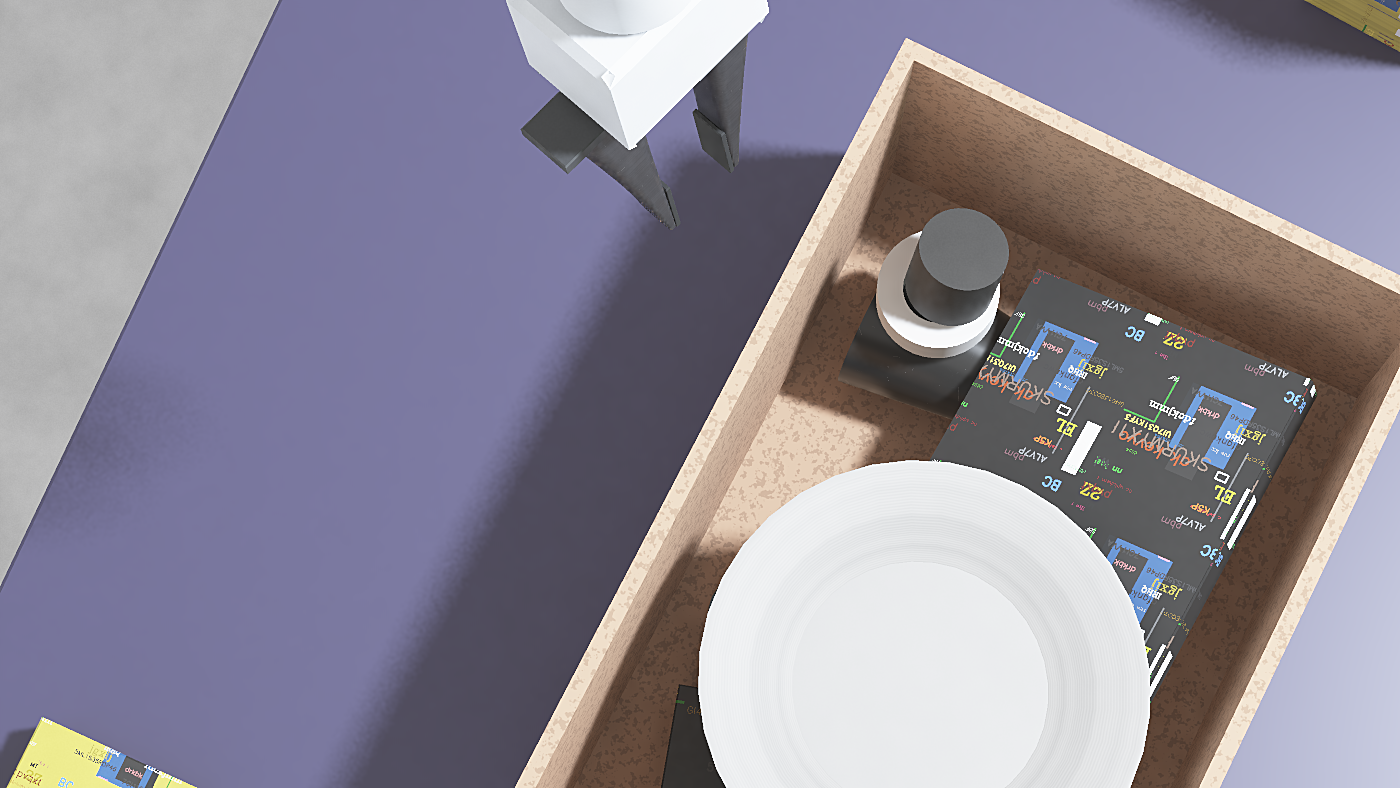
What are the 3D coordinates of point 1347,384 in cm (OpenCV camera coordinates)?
(30.4, -0.4, 169.1)

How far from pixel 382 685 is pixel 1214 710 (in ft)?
1.254

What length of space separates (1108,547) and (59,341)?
3.577 ft

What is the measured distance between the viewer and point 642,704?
1668mm

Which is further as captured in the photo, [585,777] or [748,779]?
[585,777]

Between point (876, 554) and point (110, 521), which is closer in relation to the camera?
point (876, 554)

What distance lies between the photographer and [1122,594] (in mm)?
1555

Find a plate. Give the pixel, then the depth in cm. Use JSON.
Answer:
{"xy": [922, 642], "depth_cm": 155.5}

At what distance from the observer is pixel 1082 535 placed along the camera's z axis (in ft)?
5.118

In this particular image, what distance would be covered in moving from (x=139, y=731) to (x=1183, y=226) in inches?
20.90

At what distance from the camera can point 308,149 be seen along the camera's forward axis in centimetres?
173.3

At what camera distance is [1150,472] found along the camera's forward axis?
62.62 inches

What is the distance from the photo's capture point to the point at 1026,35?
174.8 cm

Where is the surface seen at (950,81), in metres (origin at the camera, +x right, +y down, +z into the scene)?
(0.109, -0.136, 1.569)

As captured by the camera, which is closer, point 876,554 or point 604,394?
point 876,554

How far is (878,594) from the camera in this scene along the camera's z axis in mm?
1558

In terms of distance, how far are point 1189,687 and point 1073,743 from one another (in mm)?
144

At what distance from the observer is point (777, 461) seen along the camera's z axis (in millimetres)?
1695
